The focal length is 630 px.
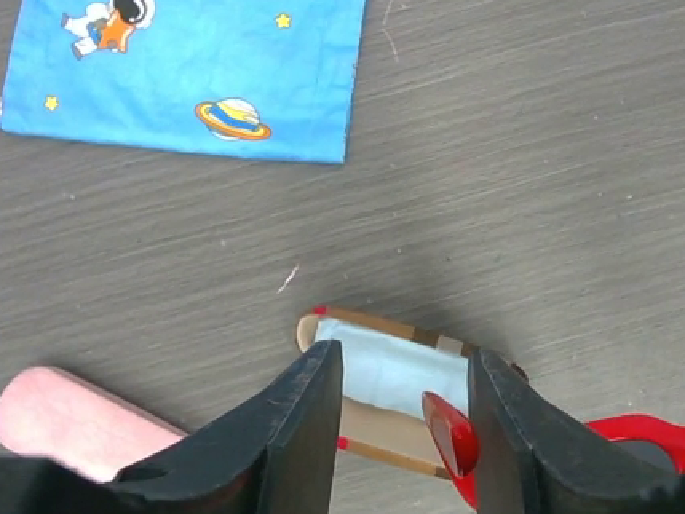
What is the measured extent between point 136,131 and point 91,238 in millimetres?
86

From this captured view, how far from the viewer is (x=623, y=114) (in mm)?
446

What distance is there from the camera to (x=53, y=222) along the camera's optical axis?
1.618 ft

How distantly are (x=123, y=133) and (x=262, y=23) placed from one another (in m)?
0.132

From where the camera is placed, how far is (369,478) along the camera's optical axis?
0.439 metres

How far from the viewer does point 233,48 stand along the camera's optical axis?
0.484 metres

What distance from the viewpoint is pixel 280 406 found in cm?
10.5

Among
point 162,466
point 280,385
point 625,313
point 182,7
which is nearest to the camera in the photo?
point 162,466

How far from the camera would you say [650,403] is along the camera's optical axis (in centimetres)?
41.8

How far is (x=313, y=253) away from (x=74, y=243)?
18.0 cm

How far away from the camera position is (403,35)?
47.5 cm

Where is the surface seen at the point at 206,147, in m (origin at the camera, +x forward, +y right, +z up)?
(0.474, -0.098, 0.080)

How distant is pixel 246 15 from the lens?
1.596ft

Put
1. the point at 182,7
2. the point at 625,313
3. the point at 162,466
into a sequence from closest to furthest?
the point at 162,466 < the point at 625,313 < the point at 182,7

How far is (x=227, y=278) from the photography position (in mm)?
470

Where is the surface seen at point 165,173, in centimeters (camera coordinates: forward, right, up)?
(48.6, -13.1, 6.2)

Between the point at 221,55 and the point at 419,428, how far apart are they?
31.0 centimetres

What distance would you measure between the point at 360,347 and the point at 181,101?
0.751 feet

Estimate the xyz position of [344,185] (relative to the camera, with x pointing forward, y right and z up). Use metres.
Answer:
(0.467, 0.002, 0.052)

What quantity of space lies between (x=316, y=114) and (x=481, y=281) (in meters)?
0.172

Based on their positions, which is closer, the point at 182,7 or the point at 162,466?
the point at 162,466

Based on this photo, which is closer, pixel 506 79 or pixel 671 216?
pixel 671 216

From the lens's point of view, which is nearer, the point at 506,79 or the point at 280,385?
the point at 280,385
